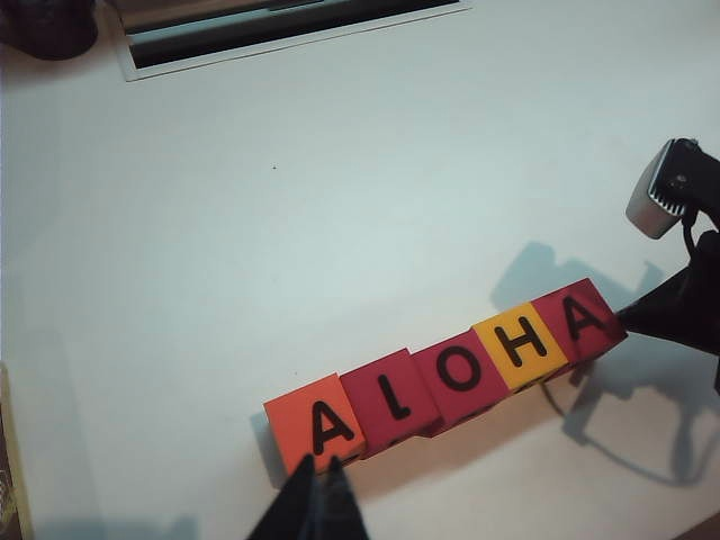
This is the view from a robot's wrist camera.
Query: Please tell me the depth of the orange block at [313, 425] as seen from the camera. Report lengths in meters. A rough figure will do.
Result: 0.32 m
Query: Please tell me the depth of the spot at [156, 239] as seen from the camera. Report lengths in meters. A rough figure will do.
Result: 0.44 m
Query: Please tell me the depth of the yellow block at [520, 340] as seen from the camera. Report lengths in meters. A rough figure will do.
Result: 0.37 m
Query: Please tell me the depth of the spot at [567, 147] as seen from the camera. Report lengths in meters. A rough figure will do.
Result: 0.53 m
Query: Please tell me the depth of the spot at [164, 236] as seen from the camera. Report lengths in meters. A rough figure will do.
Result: 0.44 m
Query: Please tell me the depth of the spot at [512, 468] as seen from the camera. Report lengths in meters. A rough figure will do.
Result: 0.37 m
